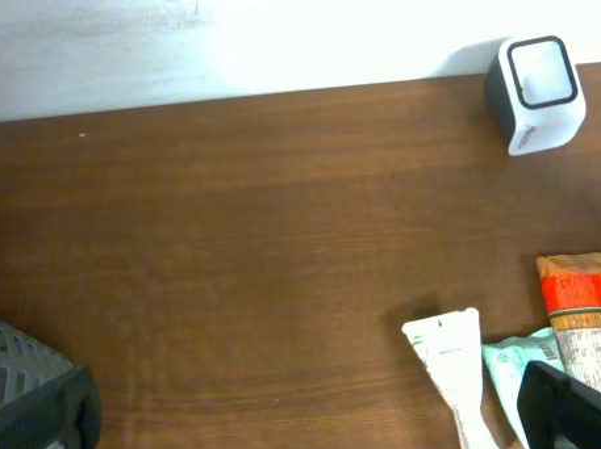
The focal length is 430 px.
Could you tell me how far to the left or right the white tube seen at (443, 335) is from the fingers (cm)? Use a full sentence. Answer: In the left-right direction, the white tube seen at (443, 335) is displaced from the claw by 13.5 cm right.
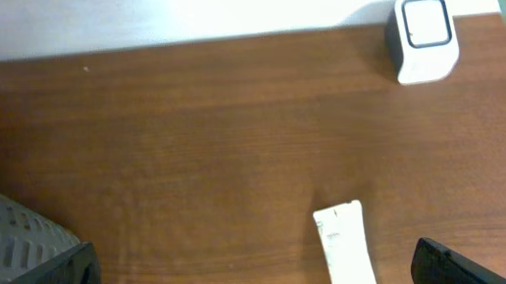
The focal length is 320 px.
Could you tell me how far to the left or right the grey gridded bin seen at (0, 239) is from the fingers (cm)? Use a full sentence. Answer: In the left-right direction, the grey gridded bin seen at (0, 239) is displaced from the claw by 22.6 cm left.
